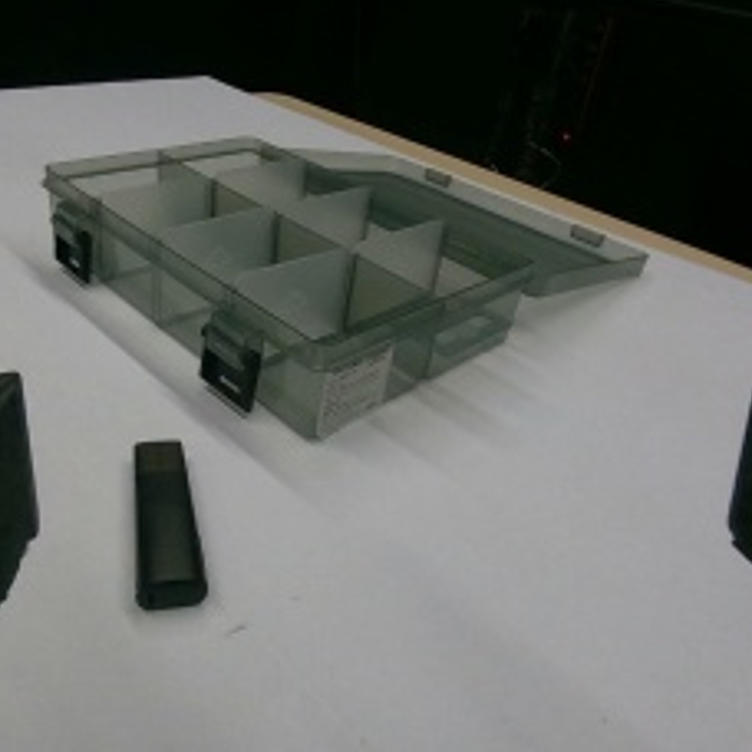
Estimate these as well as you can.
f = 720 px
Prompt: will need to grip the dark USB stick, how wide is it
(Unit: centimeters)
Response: Maybe 1.6 centimeters.

